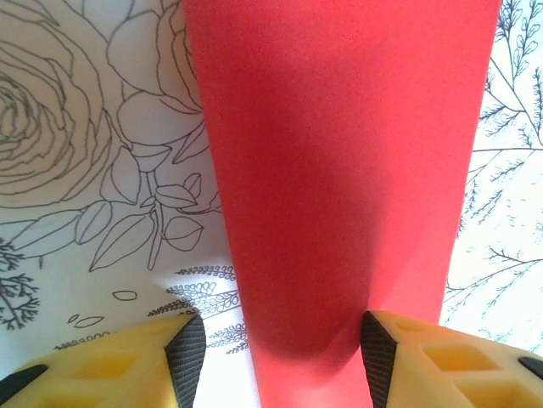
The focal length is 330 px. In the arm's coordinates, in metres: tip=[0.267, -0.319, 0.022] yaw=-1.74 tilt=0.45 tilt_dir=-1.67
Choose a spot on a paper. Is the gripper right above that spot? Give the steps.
Paper: at (339, 170)
Spot straight below the gripper: (277, 320)
Offset right in the image ≈ 0.018 m
Offset up in the image ≈ 0.043 m
Image right, in the arm's axes = (cos(yaw), sin(yaw)) = (cos(-1.74), sin(-1.74)) = (-0.168, -0.986)
Image up, in the arm's axes = (-sin(yaw), cos(yaw)) = (0.986, -0.168)
Move = offset right * image right + offset up * image up = 0.018 * (-0.168, -0.986) + 0.043 * (0.986, -0.168) = (0.039, -0.025) m
Target = tip + move = (0.267, -0.319) + (0.039, -0.025) = (0.306, -0.344) m
Distance to move = sqrt(0.039^2 + (-0.025)^2) = 0.046 m
Lined up (within 0.02 m)? 0.046 >= 0.02, so no
